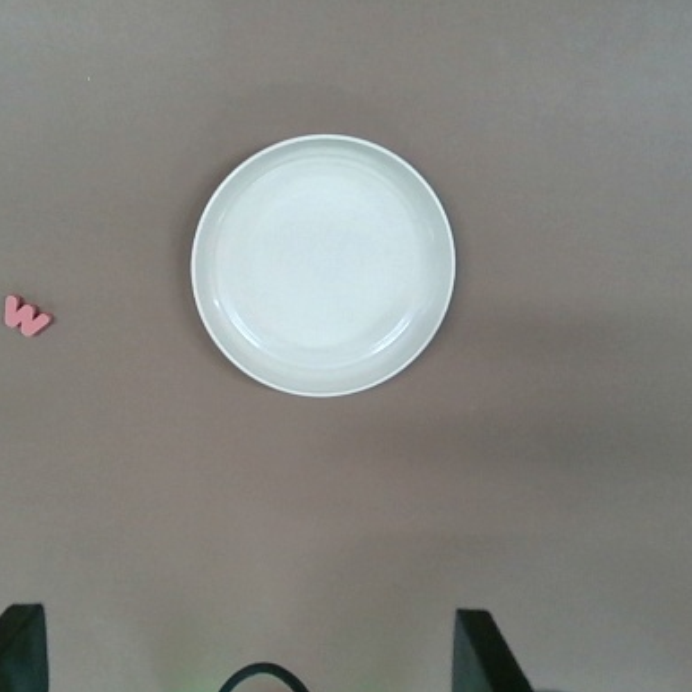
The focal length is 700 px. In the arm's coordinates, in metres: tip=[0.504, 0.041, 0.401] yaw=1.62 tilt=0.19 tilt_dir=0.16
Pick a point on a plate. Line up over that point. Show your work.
Plate: at (323, 262)
Going straight down, the gripper lands at: (271, 295)
Offset right in the image ≈ 0.041 m
Offset up in the image ≈ 0.025 m
Image right, in the arm's axes = (cos(yaw), sin(yaw)) = (cos(1.62), sin(1.62)) = (-0.049, 0.999)
Image up, in the arm's axes = (-sin(yaw), cos(yaw)) = (-0.999, -0.049)
Move = offset right × image right + offset up × image up = 0.041 × (-0.049, 0.999) + 0.025 × (-0.999, -0.049) = (-0.027, 0.040) m
Target = tip + move = (0.504, 0.041) + (-0.027, 0.040) = (0.477, 0.081) m
Distance to move = √((-0.027)² + 0.040²) = 0.048 m
Already lined up (within 0.02 m)? 0.048 ≥ 0.02, so no
